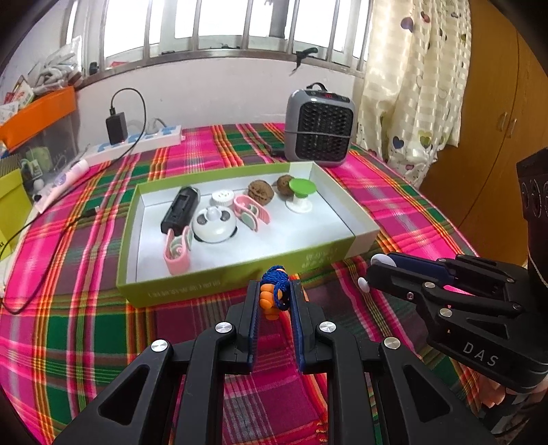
distance from camera to the black charger at (116, 128) (cm): 32
distance from camera to the grey heater at (320, 128) (cm): 30
distance from camera to the green-topped knob at (301, 193) (cm): 24
distance from camera to the white round panda toy at (214, 224) (cm): 20
distance from camera to the curtain at (411, 86) (cm): 47
